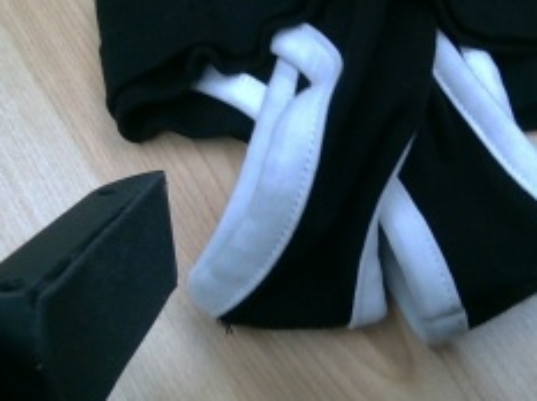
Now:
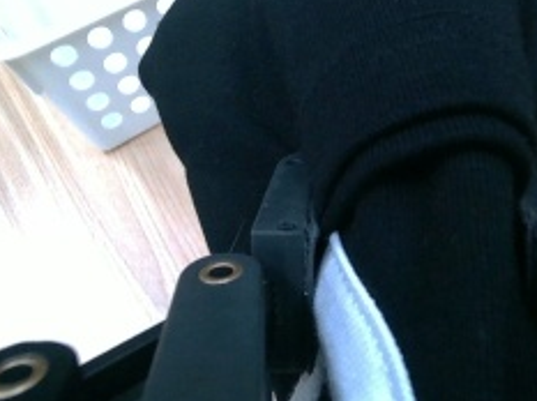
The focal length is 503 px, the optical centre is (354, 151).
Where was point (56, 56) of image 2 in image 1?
out of view
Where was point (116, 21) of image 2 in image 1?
out of view
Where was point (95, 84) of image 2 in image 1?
out of view
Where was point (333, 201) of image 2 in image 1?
moved
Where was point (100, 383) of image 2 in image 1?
on the gripper
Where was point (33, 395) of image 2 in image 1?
on the gripper
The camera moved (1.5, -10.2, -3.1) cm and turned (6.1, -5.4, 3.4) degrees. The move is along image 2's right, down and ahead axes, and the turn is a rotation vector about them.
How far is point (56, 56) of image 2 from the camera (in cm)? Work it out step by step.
Same point in image 1: out of view, so can't triangulate
Estimated depth ≈ 19.1 cm
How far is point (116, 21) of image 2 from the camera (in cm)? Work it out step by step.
Same point in image 1: out of view, so can't triangulate
Estimated depth ≈ 19.6 cm
